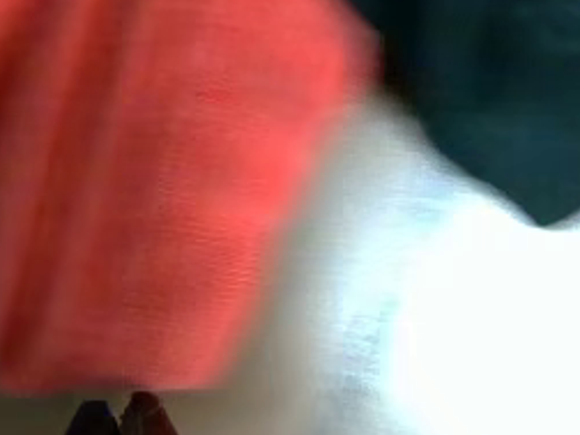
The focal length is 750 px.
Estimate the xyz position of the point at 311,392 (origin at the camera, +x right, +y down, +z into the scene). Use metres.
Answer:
(0.002, 0.024, 0.106)

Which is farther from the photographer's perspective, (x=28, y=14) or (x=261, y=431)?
(x=261, y=431)

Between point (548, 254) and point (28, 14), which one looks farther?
point (548, 254)

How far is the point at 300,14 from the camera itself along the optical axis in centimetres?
7.9

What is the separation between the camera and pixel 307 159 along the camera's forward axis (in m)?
0.08

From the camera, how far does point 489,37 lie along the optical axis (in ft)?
0.27

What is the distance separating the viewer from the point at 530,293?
106 millimetres

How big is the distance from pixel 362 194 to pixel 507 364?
3.1cm

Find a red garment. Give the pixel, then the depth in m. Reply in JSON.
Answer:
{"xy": [102, 72], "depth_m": 0.077}

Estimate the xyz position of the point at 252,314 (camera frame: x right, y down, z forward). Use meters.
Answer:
(-0.005, 0.013, 0.102)

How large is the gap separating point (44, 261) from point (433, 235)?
50mm

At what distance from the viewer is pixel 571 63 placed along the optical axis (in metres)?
0.08

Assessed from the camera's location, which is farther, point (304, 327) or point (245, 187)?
point (304, 327)

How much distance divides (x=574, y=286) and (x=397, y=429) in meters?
0.03

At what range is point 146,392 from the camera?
9.1cm

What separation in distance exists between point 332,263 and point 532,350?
0.03 m

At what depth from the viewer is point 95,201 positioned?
80 mm

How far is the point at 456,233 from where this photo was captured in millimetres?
102
